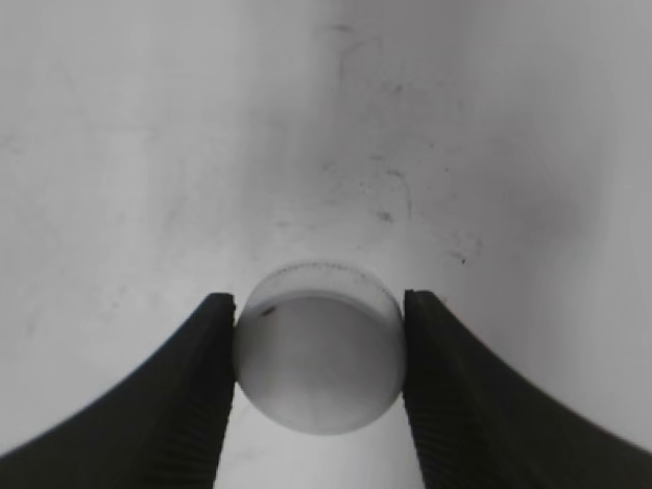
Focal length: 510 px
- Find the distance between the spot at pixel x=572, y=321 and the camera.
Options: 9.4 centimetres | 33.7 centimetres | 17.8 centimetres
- 17.8 centimetres
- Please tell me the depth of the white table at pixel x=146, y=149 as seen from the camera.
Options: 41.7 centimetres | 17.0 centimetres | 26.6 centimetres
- 17.0 centimetres
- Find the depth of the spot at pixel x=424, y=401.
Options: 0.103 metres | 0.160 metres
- 0.103 metres
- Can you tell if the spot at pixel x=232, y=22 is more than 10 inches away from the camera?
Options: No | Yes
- No
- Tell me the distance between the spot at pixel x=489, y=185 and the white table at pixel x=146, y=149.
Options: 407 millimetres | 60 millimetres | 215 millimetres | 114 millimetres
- 114 millimetres
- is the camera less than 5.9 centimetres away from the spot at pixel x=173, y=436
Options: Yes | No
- No
